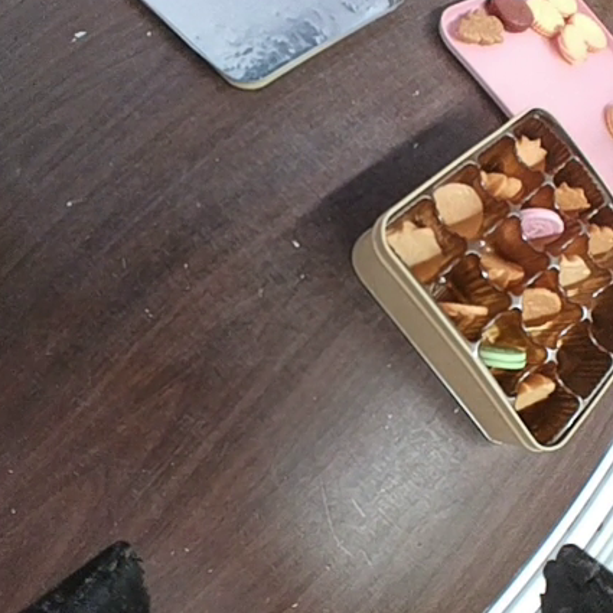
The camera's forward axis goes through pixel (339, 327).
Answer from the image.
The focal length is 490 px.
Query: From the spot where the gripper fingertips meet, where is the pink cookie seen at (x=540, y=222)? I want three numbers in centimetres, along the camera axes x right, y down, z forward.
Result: (13.5, -12.4, 21.3)
